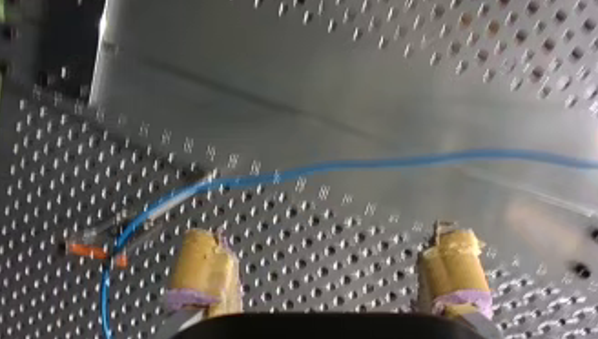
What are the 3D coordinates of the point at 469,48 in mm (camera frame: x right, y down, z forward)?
(122, -87, 391)

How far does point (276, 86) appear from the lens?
430 mm

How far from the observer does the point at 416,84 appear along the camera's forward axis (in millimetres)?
405

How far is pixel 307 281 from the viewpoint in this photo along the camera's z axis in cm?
46.5

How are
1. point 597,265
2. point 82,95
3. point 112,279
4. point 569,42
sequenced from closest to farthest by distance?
point 569,42
point 597,265
point 82,95
point 112,279

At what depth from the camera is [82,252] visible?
0.311 m

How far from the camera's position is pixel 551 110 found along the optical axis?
15.29 inches

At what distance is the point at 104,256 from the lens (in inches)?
12.22

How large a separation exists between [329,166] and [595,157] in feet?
0.642

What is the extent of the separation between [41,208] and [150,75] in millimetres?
167

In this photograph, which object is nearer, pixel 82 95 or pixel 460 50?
pixel 460 50

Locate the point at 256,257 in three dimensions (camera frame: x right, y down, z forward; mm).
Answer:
(-36, 75, 469)

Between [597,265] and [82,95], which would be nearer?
[597,265]

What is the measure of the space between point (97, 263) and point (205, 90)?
0.192m

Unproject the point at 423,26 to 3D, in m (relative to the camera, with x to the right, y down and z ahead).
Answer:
(0.090, -0.103, 0.394)

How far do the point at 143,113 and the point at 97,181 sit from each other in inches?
3.07

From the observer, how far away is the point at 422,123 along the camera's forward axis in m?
0.411

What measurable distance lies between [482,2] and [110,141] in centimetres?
31.6

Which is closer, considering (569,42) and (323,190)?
(569,42)

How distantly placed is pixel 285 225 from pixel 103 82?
19.1 cm

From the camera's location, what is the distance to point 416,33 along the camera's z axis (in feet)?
1.301

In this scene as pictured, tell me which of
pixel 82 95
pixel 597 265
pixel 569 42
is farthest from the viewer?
pixel 82 95

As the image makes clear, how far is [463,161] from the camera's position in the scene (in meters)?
0.411
